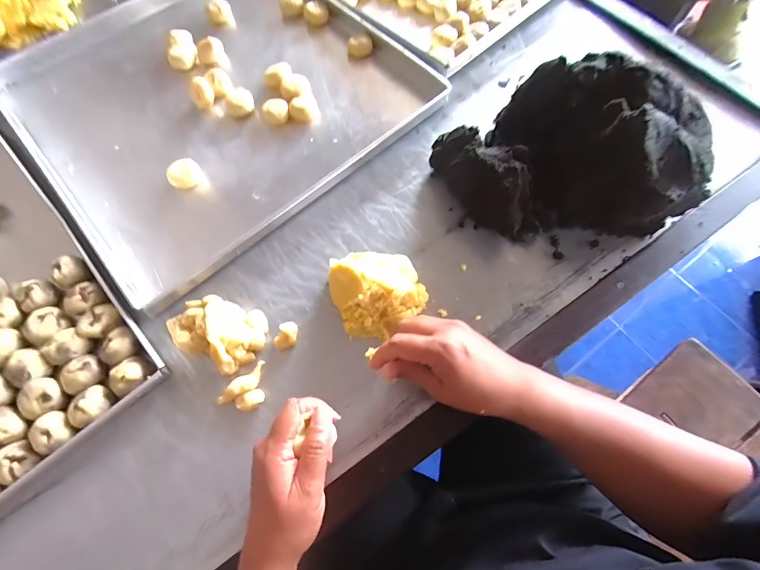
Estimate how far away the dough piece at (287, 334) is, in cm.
42.0
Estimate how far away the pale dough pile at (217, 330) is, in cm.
40.8
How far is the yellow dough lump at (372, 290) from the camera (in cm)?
42.0
